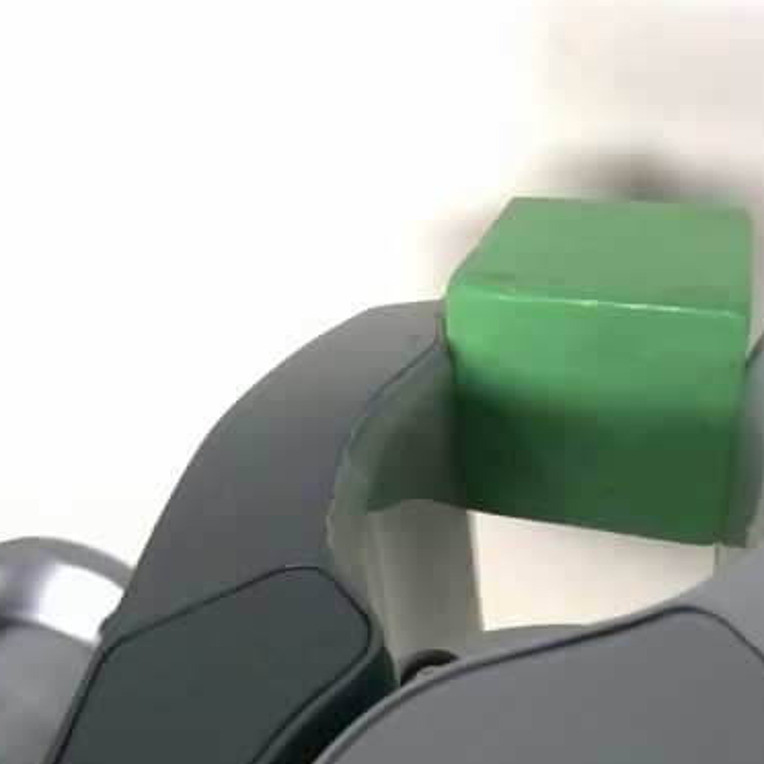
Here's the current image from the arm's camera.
Tell me the distance between the camera and the green cube. Roughly is fine.
approximately 98 mm
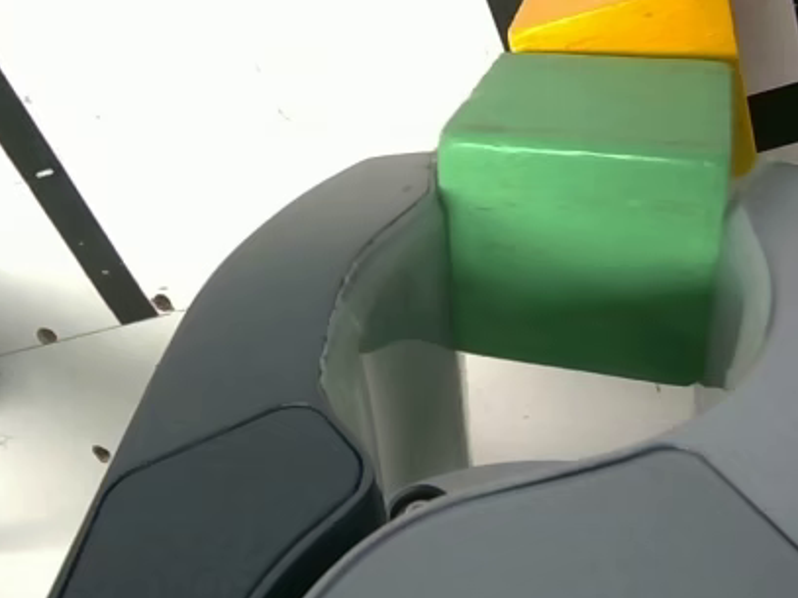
Tell me the distance between the camera and the green cube. Roughly is fine.
approximately 99 mm
